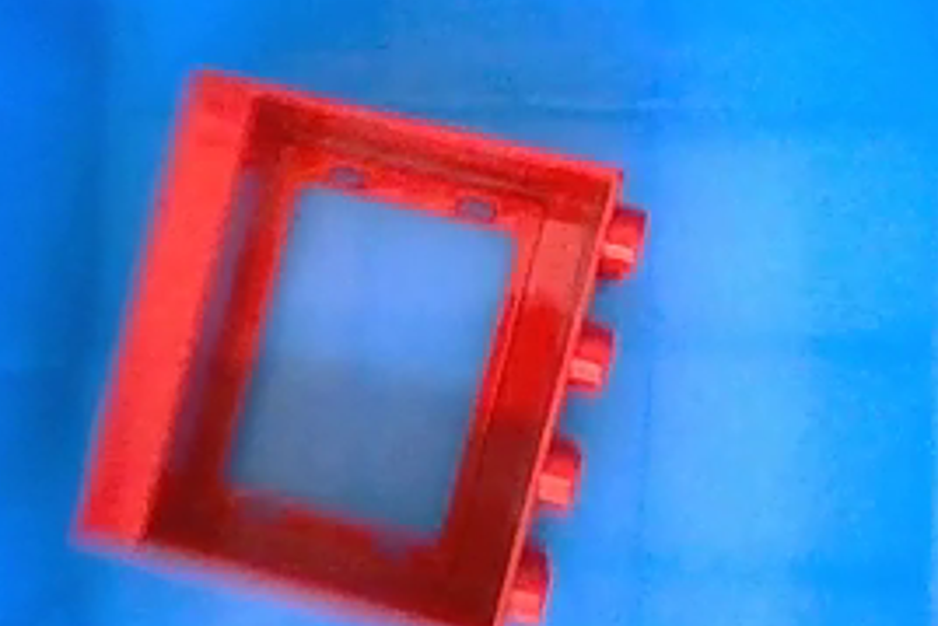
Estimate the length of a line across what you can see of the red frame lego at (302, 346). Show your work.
Real size ~ 6.1 cm
Edge pixels: (130, 302), (557, 413)
Apparent size = sqrt((557 - 130)**2 + (413 - 302)**2) = 441 px
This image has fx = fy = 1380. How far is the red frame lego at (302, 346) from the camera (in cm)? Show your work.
Depth = focal length * real size / apparent size = 1380 * 6.1 / 441 = 19.1 cm
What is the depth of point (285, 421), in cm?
20.9
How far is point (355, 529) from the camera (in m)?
0.206
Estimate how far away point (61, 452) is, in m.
0.203
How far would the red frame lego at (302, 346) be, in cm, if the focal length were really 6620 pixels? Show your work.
Depth = focal length * real size / apparent size = 6620 * 6.1 / 441 = 91.6 cm
